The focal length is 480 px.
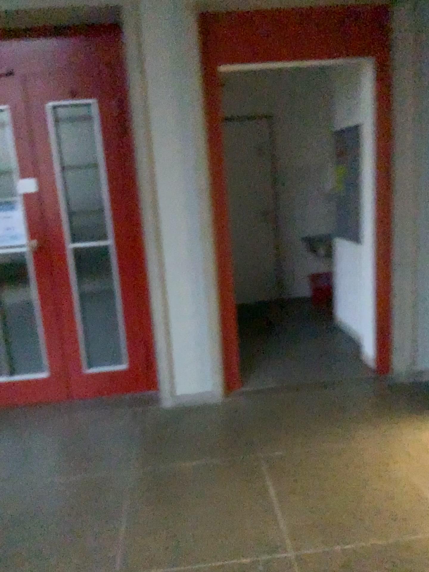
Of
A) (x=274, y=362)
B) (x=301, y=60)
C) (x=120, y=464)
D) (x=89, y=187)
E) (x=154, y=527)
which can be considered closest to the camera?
(x=154, y=527)

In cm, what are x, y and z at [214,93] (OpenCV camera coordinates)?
(1, -111, 289)

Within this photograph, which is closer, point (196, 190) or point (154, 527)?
point (154, 527)

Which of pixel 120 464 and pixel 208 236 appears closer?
pixel 120 464

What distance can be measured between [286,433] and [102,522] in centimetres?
109

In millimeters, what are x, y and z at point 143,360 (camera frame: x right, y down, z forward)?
(-487, 553, 3334)

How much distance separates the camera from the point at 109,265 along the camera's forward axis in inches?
126

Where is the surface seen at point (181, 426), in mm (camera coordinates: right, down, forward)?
(-194, 876, 2873)

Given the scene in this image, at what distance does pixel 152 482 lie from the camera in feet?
7.71

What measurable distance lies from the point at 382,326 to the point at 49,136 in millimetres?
2505

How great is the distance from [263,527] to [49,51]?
2.83 metres

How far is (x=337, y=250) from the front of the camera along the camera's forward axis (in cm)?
438

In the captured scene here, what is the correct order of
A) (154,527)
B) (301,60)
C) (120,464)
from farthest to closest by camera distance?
(301,60)
(120,464)
(154,527)

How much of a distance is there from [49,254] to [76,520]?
1658 millimetres

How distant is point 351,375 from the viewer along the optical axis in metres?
3.40

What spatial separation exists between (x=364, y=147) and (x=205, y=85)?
1366mm

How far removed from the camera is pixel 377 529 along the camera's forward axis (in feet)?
6.37

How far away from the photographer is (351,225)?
157 inches

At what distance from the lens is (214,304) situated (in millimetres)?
3051

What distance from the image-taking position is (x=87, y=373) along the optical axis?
10.9 feet

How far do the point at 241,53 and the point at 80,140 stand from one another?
3.67 ft

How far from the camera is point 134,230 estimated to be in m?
3.14

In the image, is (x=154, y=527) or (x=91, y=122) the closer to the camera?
(x=154, y=527)
